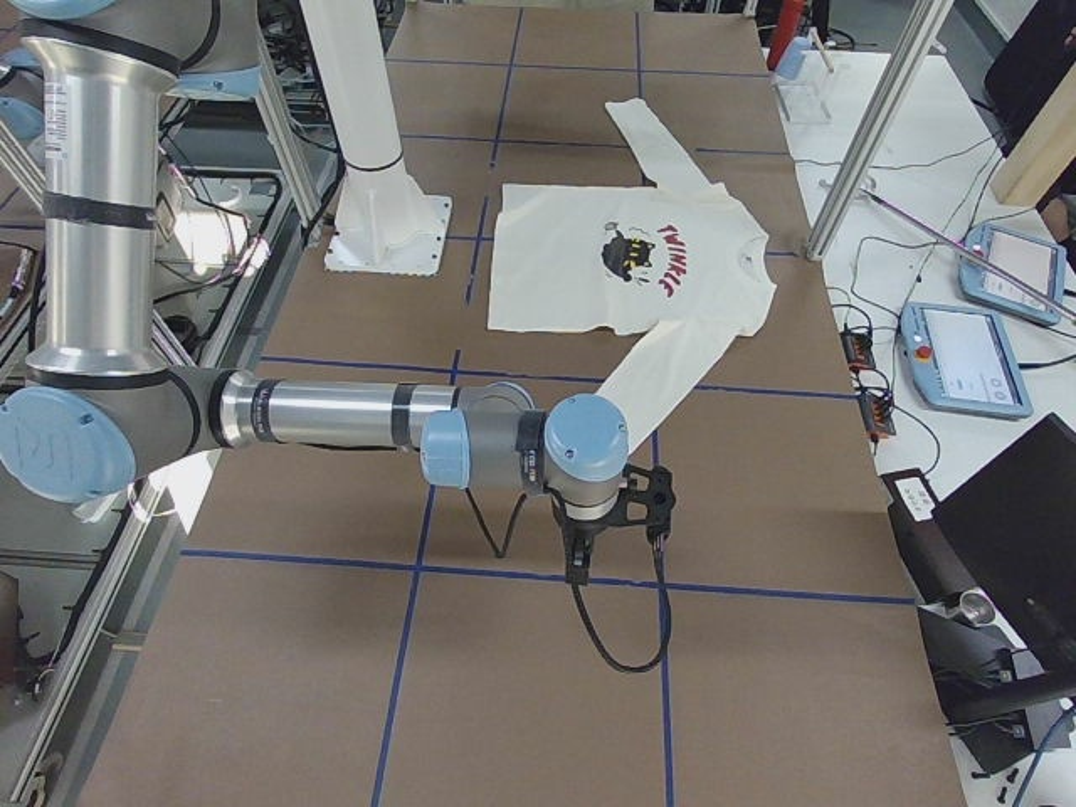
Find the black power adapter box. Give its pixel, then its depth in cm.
(932, 553), 107.6 cm
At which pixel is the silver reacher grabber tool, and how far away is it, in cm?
(964, 249), 157.9 cm
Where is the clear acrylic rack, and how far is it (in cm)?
(802, 81), 195.6 cm
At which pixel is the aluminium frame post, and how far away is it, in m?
(925, 27), 1.013 m
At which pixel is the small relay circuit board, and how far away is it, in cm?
(858, 347), 137.3 cm
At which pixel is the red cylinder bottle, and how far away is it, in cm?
(785, 27), 200.4 cm
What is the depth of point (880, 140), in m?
1.170
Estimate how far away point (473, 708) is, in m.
0.902
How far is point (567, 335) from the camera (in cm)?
130.8
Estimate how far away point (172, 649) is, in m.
0.949
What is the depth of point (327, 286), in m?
1.387
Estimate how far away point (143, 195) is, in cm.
57.6
